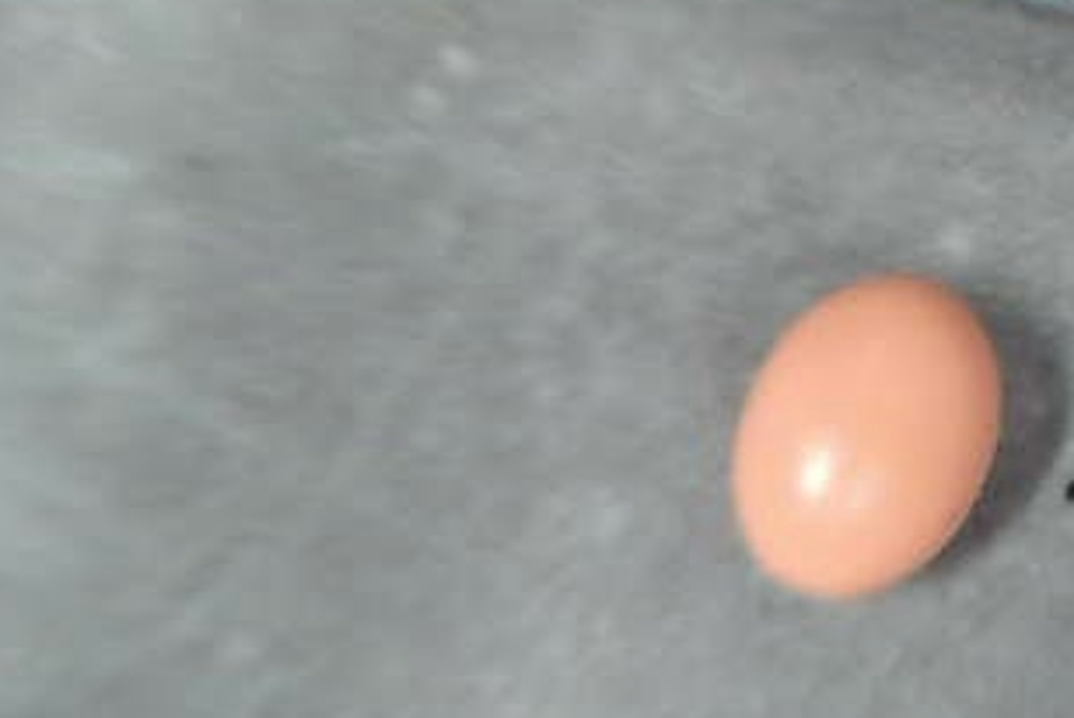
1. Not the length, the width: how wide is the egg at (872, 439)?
About 44 mm.
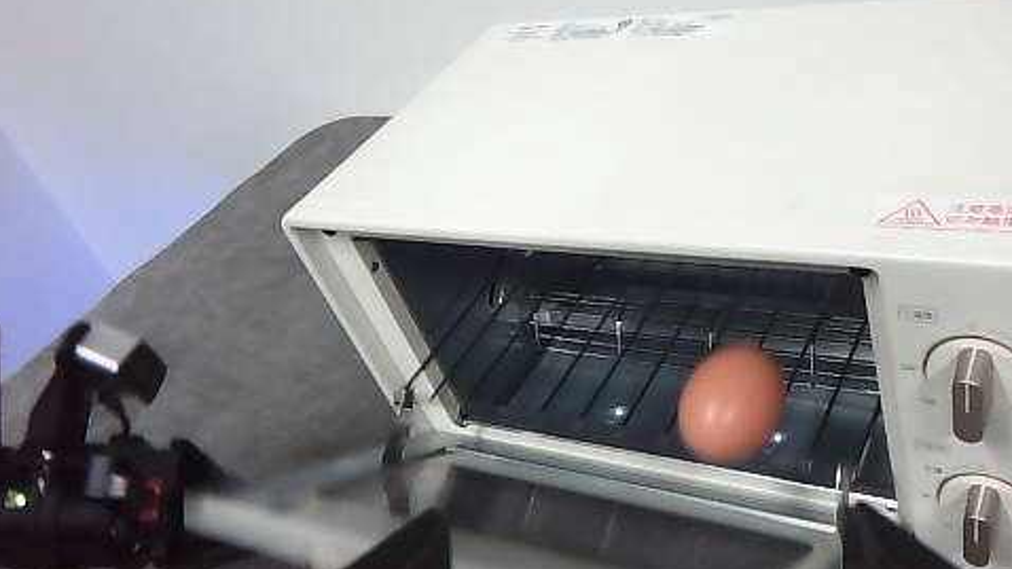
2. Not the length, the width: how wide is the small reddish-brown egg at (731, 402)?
About 50 mm.
